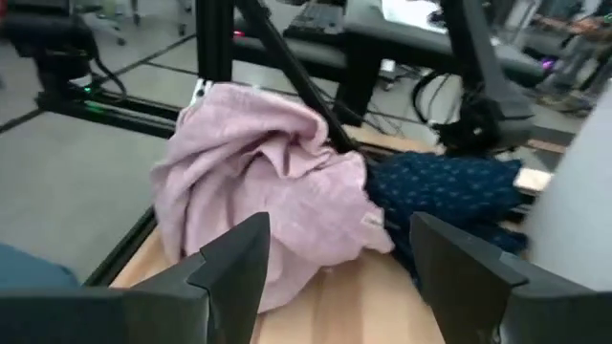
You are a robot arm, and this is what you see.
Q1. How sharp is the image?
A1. Soft and somewhat blurry

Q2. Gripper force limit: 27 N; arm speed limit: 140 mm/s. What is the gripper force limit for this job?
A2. The gripper force limit is 27 N.

Q3. Relative to the gripper, how far over to the left or right is the navy garment @ (445, 191)? In cm, please. Roughly is fine. Digits only. Positive means right.
A3. +13

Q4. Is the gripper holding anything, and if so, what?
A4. Nothing clearly held

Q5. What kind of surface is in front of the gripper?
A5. A light wood-coloured tabletop

